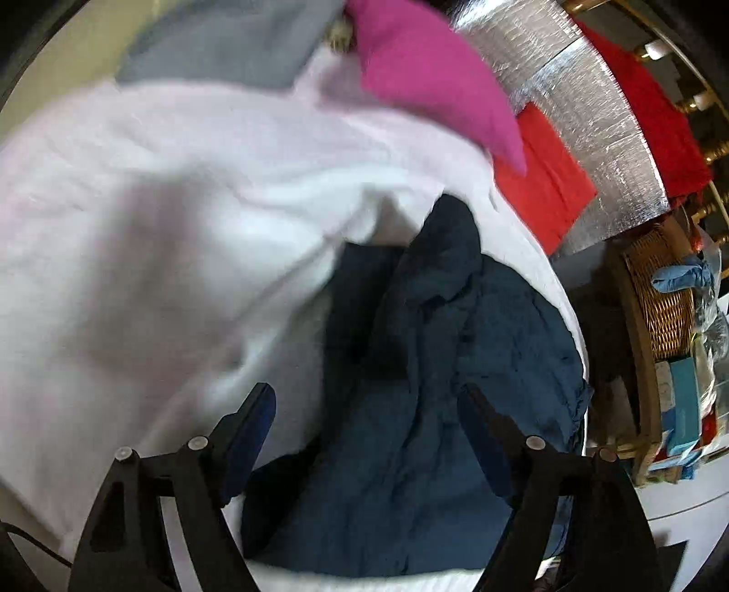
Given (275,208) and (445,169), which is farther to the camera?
(445,169)

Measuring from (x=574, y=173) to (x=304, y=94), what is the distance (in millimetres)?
851

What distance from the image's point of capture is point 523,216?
659mm

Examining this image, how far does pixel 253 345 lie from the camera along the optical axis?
0.17 meters

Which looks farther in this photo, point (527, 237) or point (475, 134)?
point (527, 237)

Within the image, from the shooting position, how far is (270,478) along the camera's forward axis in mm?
139

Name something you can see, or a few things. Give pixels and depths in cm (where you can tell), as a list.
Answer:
- red cloth (542, 182): 63.8 cm
- pale pink-white bed sheet (150, 237): 14.4 cm
- wicker basket (665, 314)
- grey garment (237, 45)
- magenta pillow (428, 77): 25.4 cm
- navy garment (423, 400)

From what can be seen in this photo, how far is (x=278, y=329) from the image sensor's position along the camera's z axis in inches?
7.02

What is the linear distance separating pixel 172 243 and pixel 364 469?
184mm

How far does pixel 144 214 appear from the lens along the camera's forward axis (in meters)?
0.14

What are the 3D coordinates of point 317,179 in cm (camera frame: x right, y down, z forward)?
(-4.5, -12.8, 24.8)

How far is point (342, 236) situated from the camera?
9.23 inches

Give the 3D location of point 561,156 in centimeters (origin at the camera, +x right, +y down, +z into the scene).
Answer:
(62.0, -48.9, 61.5)

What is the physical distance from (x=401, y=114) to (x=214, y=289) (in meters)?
0.40

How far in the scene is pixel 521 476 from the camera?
6.0 cm

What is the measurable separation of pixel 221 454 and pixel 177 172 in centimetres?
21.5

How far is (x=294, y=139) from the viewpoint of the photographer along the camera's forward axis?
0.26 meters

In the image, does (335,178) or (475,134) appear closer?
(335,178)
